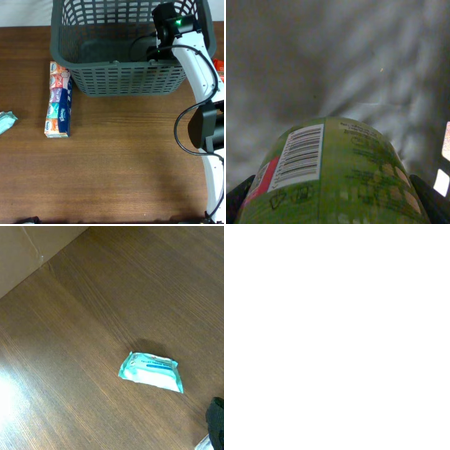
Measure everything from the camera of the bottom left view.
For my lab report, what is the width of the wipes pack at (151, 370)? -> Looks like 2.4 inches.
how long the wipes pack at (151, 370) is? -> Approximately 4.5 inches.
